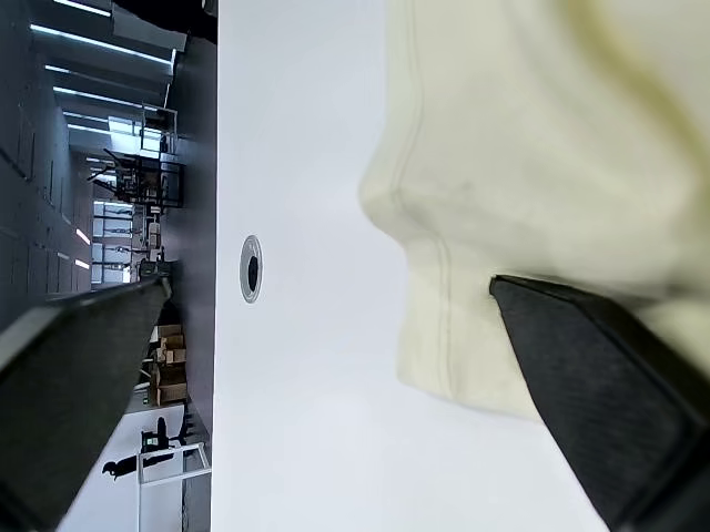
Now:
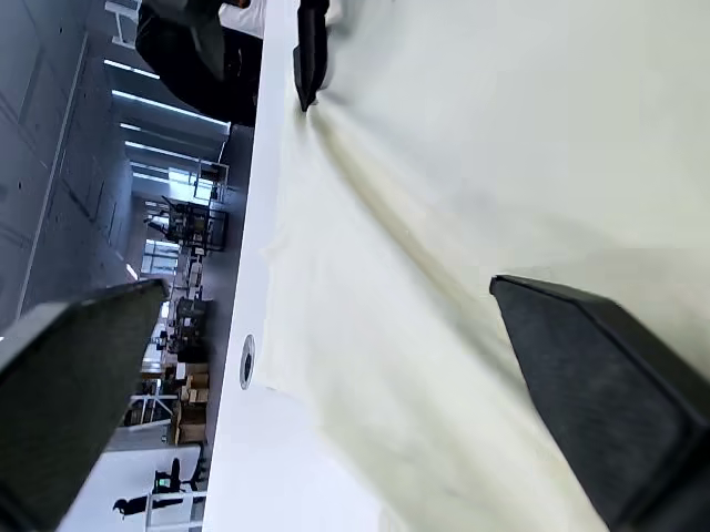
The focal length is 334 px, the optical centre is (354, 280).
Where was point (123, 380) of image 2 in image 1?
on the gripper
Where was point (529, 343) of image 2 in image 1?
on the gripper
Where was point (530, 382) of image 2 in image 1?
on the gripper
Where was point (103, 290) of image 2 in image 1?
on the gripper
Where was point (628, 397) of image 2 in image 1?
on the gripper
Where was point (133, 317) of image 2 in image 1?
on the gripper
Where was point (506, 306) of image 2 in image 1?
on the gripper
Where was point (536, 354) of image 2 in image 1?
on the gripper
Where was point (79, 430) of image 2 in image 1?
on the gripper
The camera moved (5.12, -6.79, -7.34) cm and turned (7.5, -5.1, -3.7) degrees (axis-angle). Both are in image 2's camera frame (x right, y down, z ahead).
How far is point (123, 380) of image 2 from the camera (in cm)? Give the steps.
Same point in image 1: it moves with the camera, so can't triangulate
Estimated depth ~ 7.5 cm
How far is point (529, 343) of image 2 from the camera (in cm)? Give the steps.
Same point in image 1: it moves with the camera, so can't triangulate
Estimated depth ~ 7.6 cm
